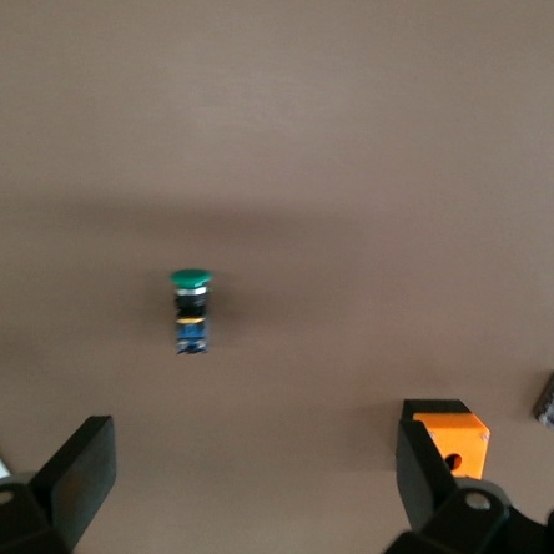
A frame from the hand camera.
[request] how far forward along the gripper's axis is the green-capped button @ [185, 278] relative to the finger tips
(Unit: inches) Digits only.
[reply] 11.9
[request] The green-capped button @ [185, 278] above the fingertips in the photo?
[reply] yes
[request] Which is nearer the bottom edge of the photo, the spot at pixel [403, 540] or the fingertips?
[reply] the spot at pixel [403, 540]
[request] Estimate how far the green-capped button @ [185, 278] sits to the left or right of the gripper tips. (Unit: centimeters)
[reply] 8.9 left
